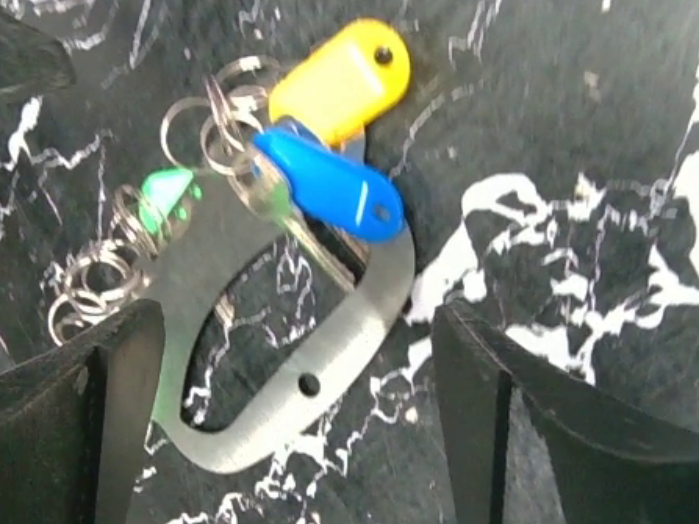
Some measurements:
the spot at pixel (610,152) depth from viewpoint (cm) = 16.2
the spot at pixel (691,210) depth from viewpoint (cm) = 15.5
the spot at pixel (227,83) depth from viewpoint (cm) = 21.5
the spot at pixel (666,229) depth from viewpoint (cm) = 15.8
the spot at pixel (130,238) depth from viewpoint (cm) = 24.6
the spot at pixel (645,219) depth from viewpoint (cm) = 16.0
